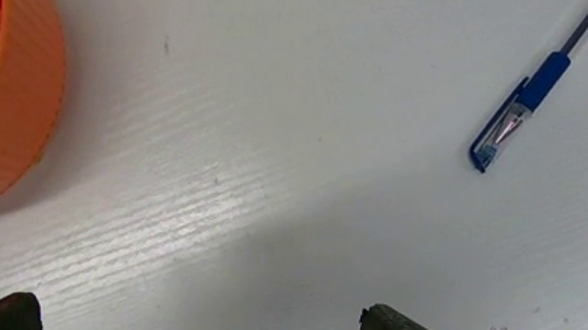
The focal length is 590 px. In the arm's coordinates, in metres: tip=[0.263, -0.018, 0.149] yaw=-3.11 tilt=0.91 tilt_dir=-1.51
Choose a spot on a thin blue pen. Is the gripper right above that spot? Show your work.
Thin blue pen: at (532, 89)
Going straight down, the gripper lands at: (220, 287)
Gap right in the picture ≈ 0.147 m
Gap up in the picture ≈ 0.093 m
Picture right, in the arm's axes = (cos(yaw), sin(yaw)) = (cos(-3.11), sin(-3.11)) = (-1.000, -0.032)
Picture up, in the arm's axes = (-sin(yaw), cos(yaw)) = (0.032, -1.000)
Move = gap right × picture right + gap up × picture up = 0.147 × (-1.000, -0.032) + 0.093 × (0.032, -1.000) = (-0.144, -0.098) m
Target = tip + move = (0.263, -0.018) + (-0.144, -0.098) = (0.119, -0.116) m
Distance to move = √((-0.144)² + (-0.098)²) = 0.174 m
Lined up (within 0.02 m)? 0.174 ≥ 0.02, so no
